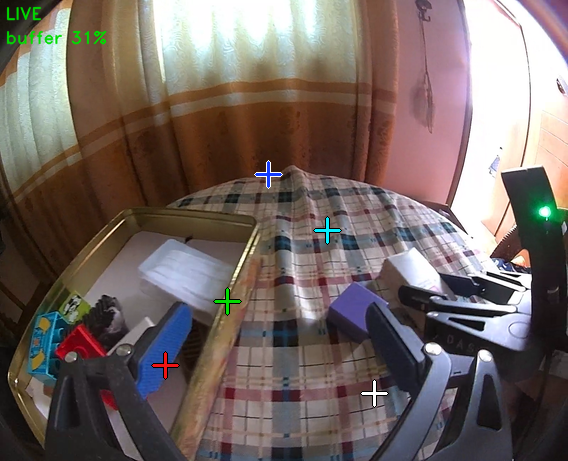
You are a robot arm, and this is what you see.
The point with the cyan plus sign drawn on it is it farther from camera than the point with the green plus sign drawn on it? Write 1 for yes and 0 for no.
1

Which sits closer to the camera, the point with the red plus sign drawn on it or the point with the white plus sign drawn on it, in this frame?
point with the red plus sign drawn on it

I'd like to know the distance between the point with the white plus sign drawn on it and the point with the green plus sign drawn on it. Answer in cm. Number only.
12.9

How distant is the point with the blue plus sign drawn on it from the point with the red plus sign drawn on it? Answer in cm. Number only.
59.6

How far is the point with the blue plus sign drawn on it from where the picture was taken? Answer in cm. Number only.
61.4

